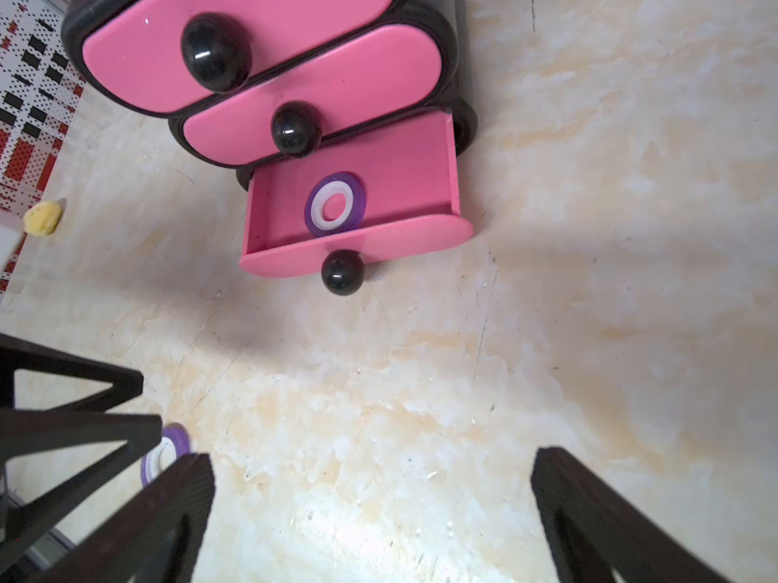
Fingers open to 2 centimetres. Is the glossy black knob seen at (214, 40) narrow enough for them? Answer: no
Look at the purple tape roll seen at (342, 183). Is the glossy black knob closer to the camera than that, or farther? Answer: closer
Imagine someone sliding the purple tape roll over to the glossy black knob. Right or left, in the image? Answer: left
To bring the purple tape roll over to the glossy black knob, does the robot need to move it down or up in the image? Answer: up
